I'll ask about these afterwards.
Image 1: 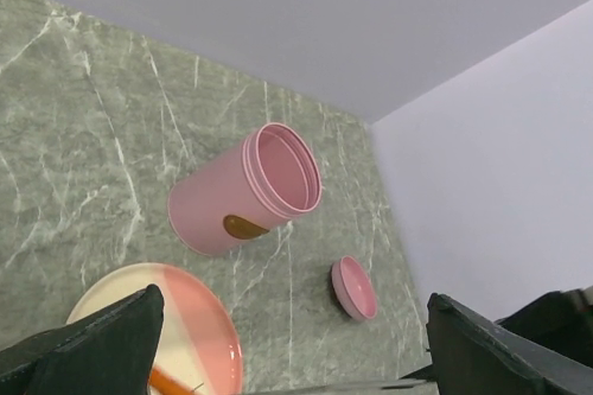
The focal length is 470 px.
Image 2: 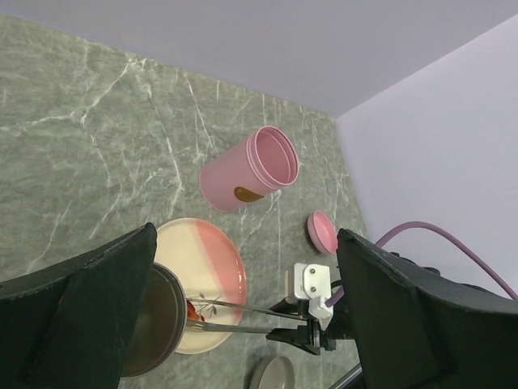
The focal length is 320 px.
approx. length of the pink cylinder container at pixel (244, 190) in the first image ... 18 cm.
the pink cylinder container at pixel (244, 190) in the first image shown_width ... 10 cm.
